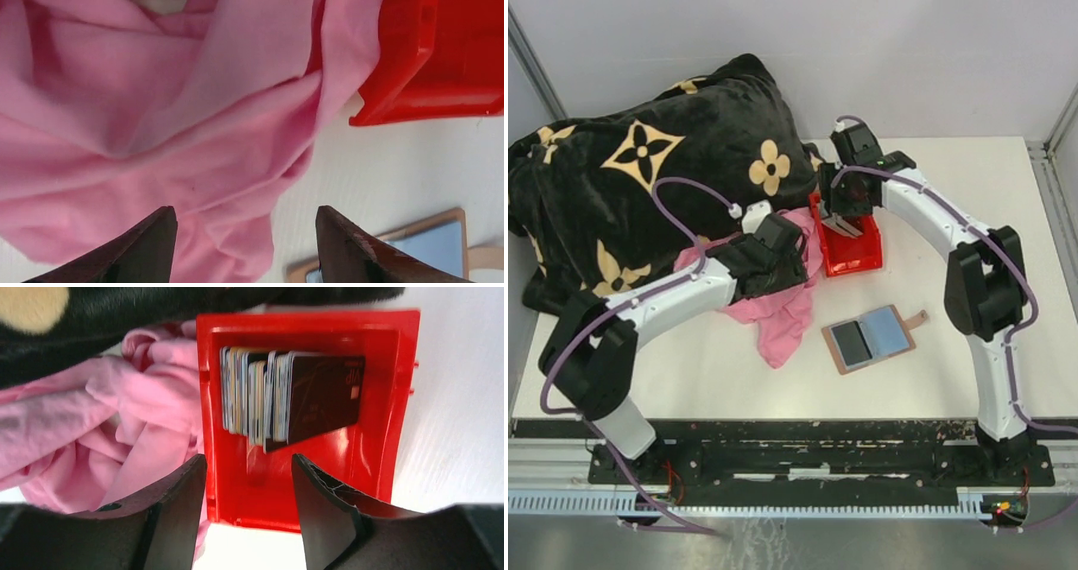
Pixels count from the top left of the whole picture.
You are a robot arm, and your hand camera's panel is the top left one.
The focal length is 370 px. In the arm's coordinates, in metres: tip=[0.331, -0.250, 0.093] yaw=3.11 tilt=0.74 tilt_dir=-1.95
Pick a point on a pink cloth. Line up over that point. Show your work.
Pink cloth: at (55, 133)
Where the gripper would land: (216, 184)
Offset right in the image: about -0.075 m
Offset up in the image: about 0.032 m
Image right, in the arm's axes = (cos(yaw), sin(yaw)) = (cos(3.11), sin(3.11)) = (-1.000, 0.032)
Image up, in the arm's axes = (-sin(yaw), cos(yaw)) = (-0.032, -1.000)
Move = offset right * image right + offset up * image up = -0.075 * (-1.000, 0.032) + 0.032 * (-0.032, -1.000) = (0.074, -0.034) m
Goal = tip + move = (0.331, -0.250) + (0.074, -0.034) = (0.405, -0.284) m
Length of the move = sqrt(0.074^2 + (-0.034)^2) = 0.081 m
Lined up before the move (within 0.02 m)? 0.081 >= 0.02, so no
